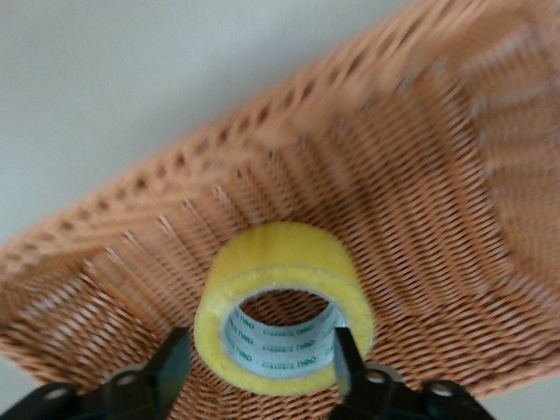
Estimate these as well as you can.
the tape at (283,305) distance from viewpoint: 0.274 m
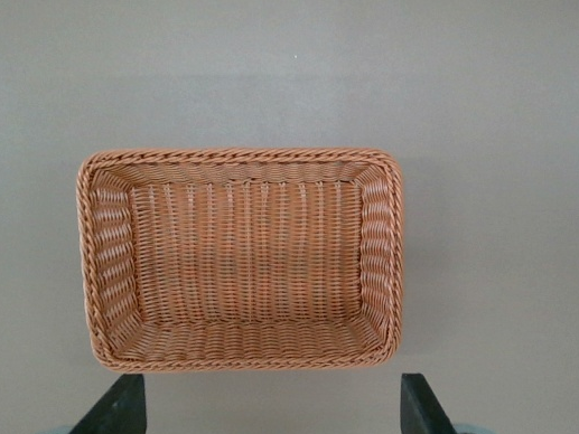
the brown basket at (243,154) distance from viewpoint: 0.440 m
